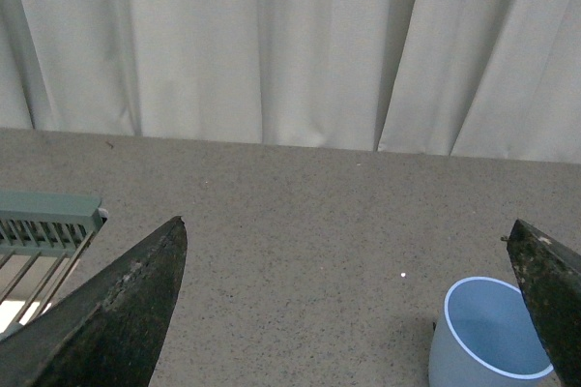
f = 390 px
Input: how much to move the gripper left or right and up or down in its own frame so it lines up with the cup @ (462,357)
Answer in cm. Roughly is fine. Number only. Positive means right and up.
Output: [10, -18]
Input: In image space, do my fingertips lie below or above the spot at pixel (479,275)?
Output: above
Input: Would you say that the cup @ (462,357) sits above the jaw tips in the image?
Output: no
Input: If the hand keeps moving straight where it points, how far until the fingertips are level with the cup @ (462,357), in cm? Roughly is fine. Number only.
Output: 9
